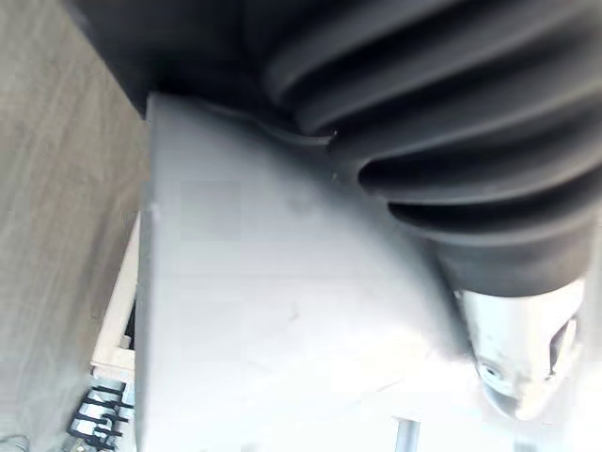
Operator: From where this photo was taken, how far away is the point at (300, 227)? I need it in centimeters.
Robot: 7.0 centimeters
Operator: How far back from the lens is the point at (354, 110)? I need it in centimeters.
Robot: 5.5 centimeters
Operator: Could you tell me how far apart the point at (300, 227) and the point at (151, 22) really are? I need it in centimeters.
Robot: 5.0 centimeters
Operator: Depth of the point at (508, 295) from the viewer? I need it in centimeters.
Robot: 6.7 centimeters
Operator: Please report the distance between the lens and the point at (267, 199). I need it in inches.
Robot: 2.6 inches
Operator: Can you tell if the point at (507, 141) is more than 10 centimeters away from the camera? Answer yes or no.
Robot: No
